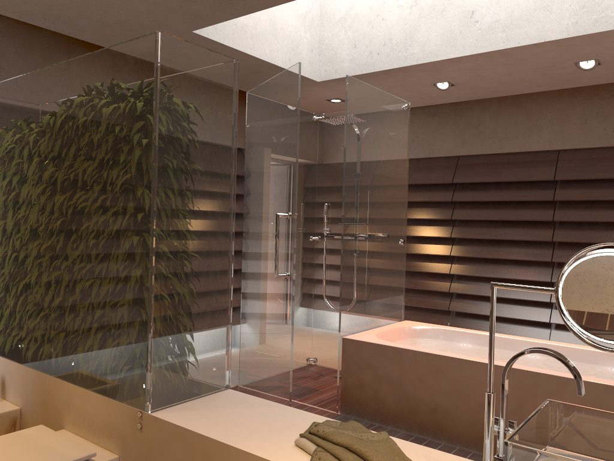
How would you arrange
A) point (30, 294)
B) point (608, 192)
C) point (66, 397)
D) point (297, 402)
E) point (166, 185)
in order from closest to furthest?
point (166, 185) → point (66, 397) → point (30, 294) → point (297, 402) → point (608, 192)

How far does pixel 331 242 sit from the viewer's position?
15.1 feet

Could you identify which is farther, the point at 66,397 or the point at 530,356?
the point at 530,356

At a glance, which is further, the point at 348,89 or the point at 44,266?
the point at 348,89

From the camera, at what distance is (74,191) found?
1.95 m

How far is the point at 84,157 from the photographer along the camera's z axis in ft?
6.27

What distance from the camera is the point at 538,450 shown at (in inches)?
38.5

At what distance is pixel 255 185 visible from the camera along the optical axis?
12.4 feet

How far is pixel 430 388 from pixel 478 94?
306 centimetres

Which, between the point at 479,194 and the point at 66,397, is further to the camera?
the point at 479,194

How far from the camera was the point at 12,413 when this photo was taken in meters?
2.16

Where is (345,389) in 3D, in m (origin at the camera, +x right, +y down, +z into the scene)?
(0.25, 1.03, 3.43)

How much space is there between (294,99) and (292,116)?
3.9 inches

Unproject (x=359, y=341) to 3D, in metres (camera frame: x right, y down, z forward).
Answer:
(0.33, 0.70, 3.37)

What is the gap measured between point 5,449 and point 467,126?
4.96 meters

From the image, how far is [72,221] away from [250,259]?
1.95 m

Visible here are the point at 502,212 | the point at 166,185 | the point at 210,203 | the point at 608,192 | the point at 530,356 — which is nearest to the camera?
the point at 166,185

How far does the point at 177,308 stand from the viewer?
174 centimetres

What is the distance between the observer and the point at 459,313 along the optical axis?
18.2 ft

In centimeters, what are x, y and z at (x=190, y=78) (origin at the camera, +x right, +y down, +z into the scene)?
(-38, -50, 176)

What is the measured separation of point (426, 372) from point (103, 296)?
1.98 m

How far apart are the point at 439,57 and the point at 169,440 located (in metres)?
3.42

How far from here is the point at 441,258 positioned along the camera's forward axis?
567cm
